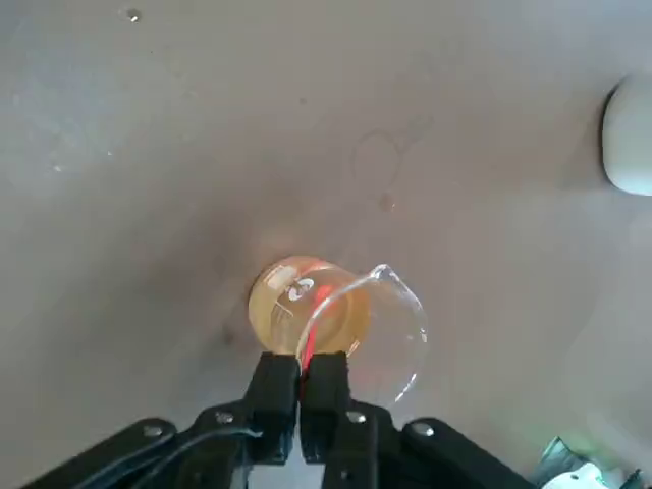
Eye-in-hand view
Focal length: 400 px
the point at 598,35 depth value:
0.38 m
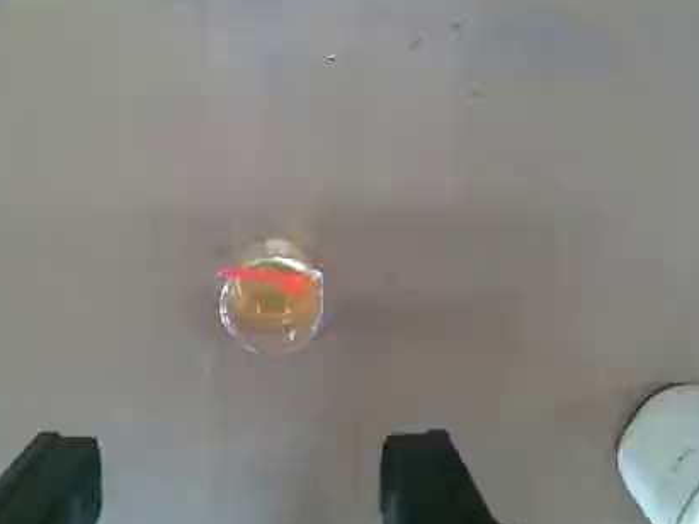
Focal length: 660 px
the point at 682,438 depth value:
0.58 m
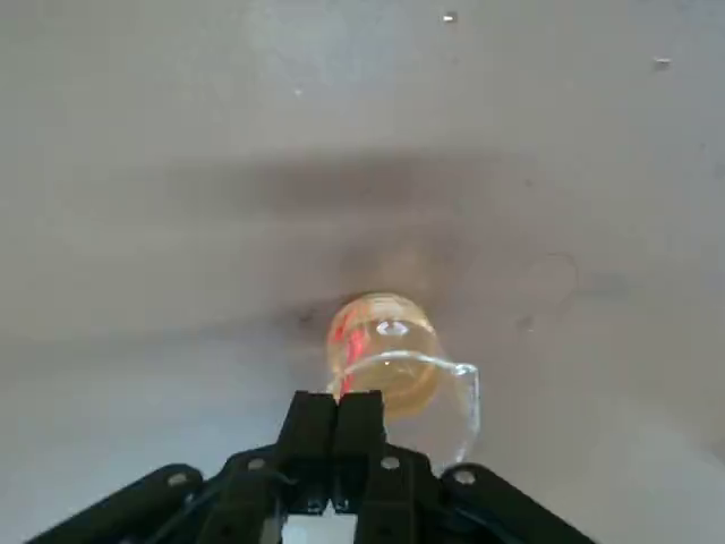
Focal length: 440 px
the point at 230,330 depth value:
0.29 m
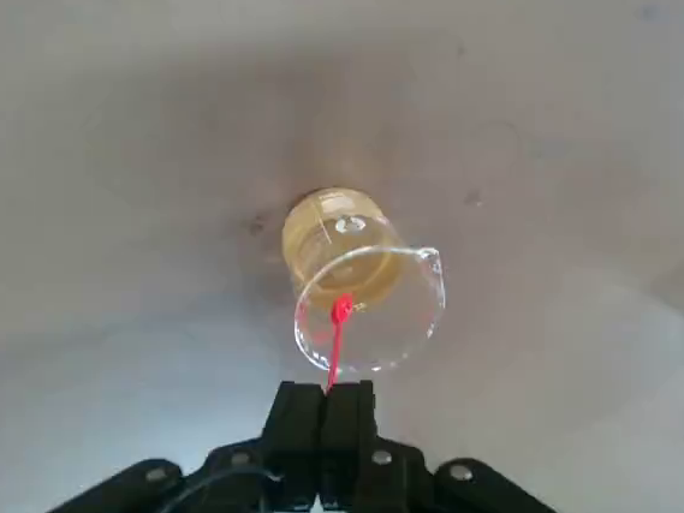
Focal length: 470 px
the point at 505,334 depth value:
0.39 m
